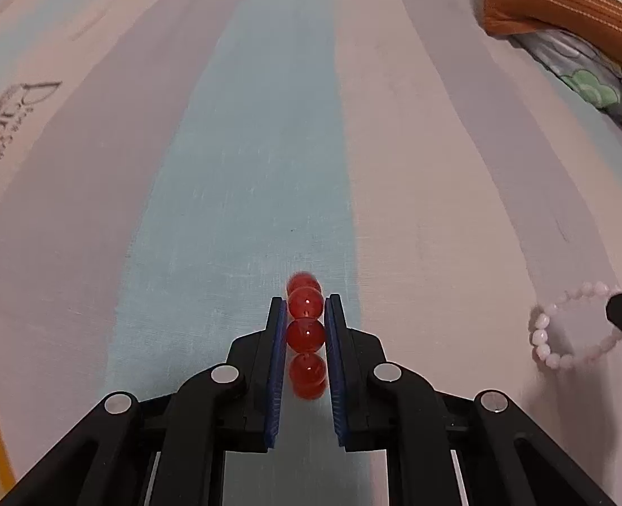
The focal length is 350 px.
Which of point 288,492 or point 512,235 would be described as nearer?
point 288,492

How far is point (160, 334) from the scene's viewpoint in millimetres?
185

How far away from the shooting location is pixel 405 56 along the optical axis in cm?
40.6

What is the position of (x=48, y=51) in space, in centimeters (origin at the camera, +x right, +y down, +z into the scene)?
(-37.9, -28.2, 32.8)

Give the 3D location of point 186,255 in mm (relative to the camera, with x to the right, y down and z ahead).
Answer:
(-80, 2, 214)

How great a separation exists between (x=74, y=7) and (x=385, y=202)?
0.639 metres

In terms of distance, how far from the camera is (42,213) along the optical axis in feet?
0.685

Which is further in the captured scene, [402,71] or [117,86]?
[402,71]

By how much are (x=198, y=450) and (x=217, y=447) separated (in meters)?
0.011

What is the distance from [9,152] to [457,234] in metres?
0.419

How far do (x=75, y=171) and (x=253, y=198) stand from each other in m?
0.156

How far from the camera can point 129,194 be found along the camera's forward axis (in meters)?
0.230

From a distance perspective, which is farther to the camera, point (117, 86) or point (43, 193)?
point (117, 86)

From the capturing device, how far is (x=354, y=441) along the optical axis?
6.5 cm

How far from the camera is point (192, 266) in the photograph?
211mm

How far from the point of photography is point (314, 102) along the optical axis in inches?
12.46

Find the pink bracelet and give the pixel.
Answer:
(572, 328)

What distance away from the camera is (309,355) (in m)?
0.121

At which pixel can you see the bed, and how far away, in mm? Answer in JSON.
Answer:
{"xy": [250, 110], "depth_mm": 296}
